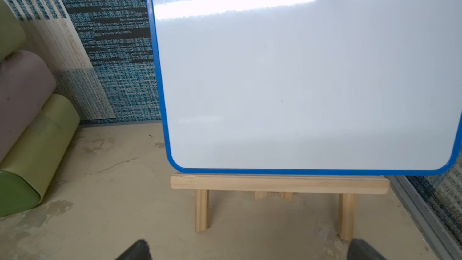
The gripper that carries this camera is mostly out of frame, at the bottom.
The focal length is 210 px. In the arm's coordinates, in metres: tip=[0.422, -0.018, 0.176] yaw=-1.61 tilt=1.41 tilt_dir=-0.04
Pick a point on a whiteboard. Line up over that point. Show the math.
Whiteboard: at (309, 79)
Where the gripper would land: below the image
Offset right in the image ≈ 0.057 m
Offset up in the image ≈ 0.141 m
Image right, in the arm's axes = (cos(yaw), sin(yaw)) = (cos(-1.61), sin(-1.61)) = (-0.039, -0.999)
Image up, in the arm's axes = (-sin(yaw), cos(yaw)) = (0.999, -0.039)
Move = offset right × image right + offset up × image up = 0.057 × (-0.039, -0.999) + 0.141 × (0.999, -0.039) = (0.139, -0.062) m
Goal = tip + move = (0.422, -0.018) + (0.139, -0.062) = (0.561, -0.080) m
Distance to move = √(0.139² + (-0.062)²) = 0.152 m
Already lined up (within 0.02 m)? 0.152 ≥ 0.02, so no
